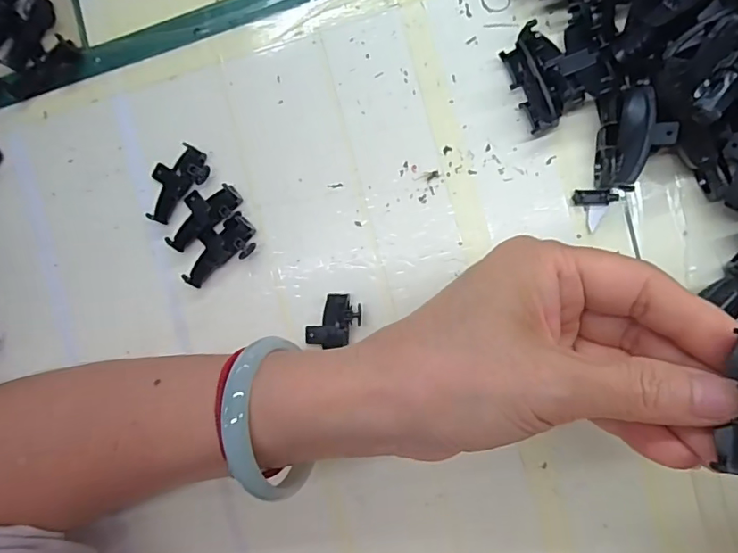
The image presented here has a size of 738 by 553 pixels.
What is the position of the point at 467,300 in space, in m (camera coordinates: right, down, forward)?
(0.032, 0.008, 0.167)

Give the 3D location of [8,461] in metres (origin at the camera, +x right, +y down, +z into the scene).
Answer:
(-0.133, 0.068, 0.190)

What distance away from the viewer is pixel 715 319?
0.159 metres

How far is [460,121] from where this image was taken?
0.240 m

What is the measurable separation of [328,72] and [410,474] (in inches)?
7.74

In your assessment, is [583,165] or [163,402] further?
[583,165]

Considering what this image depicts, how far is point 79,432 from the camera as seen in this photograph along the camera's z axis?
19.0 cm

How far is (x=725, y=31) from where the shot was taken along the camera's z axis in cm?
18.6

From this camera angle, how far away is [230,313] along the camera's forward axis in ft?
0.835

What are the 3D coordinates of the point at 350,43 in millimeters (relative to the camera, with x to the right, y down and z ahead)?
(-9, -113, 248)

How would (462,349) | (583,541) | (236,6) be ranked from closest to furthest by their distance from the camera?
(462,349)
(583,541)
(236,6)

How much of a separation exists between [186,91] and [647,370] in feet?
0.794

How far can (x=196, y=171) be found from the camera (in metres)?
0.251

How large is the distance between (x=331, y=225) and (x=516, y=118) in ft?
0.325

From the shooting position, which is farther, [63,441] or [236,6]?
[236,6]

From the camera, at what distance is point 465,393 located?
15.2cm

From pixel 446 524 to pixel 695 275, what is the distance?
0.518 ft

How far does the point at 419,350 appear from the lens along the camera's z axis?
160 millimetres

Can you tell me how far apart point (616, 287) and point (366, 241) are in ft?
0.380

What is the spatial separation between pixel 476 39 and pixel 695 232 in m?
0.131

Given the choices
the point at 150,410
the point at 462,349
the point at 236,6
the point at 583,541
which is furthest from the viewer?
the point at 236,6

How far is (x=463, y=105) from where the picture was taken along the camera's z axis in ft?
0.787

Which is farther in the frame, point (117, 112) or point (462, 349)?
point (117, 112)
